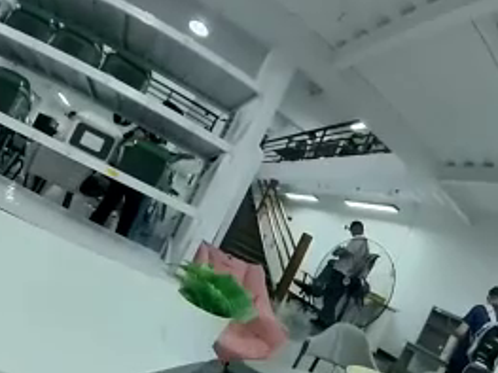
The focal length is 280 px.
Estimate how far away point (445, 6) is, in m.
1.172
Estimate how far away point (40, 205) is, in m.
1.620
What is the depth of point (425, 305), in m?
3.402
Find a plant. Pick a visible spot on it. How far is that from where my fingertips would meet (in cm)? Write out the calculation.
Where the fingertips would meet: at (238, 354), depth ~ 11.0 cm
Plant: at (214, 292), depth ~ 44.6 cm
Ahead = object depth - fingertip depth = 44.6 - 11.0 = 33.6 cm
Right of the fingertips ~ -1.5 cm
Down from the fingertips ~ 5.7 cm
Total distance = sqrt(ahead**2 + right**2 + down**2) = sqrt(33.6**2 + (-1.5)**2 + 5.7**2) = 34.1 cm
